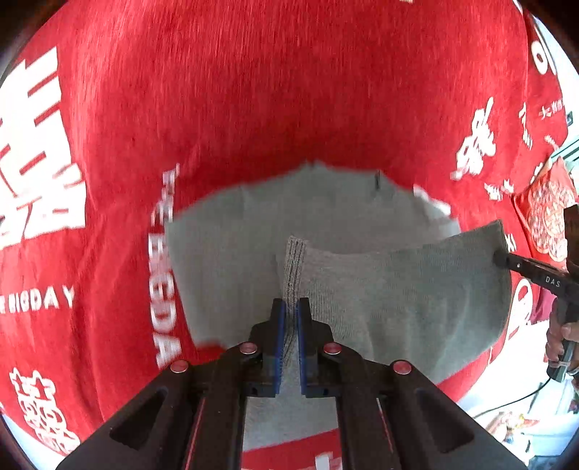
Give me the direct distance from point (273, 265) to the cloth at (290, 90). Measure in millimetres. 198 millimetres
Find the depth of the cloth at (290, 90). Measure in millimetres. 199 millimetres
Range to point (106, 203), in millimetres? 257 millimetres
How far away does point (345, 202) sit from the point where this was shot, in millimetres? 317 millimetres
Which is at less depth: point (189, 204) or point (222, 371)? point (222, 371)
